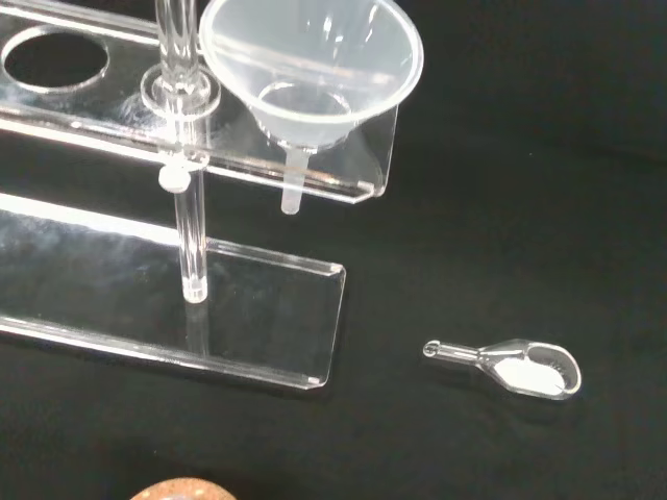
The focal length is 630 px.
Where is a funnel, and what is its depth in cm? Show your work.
Pixel: (316, 67)
Opposite edges: (249, 108), (412, 24)
Size in the image = sqrt((412 - 249)^2 + (108 - 24)^2) = 183 px
Real size: about 7.8 cm
Depth = focal length * real size / size in the image = 630 * 7.8 / 183 = 26.9 cm
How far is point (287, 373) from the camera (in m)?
0.42
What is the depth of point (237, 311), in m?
0.43
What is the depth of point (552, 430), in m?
0.42
